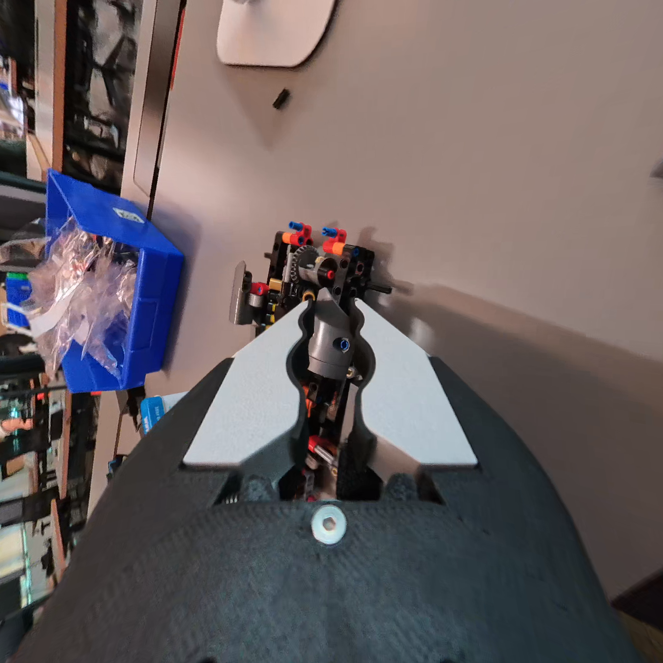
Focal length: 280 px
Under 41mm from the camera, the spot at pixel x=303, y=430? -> Nope.
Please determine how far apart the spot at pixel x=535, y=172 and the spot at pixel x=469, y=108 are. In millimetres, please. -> 49mm.
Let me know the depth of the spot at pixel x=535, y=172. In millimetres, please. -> 125mm.
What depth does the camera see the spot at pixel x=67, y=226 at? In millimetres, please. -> 399mm.
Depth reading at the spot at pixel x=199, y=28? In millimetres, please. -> 314mm.
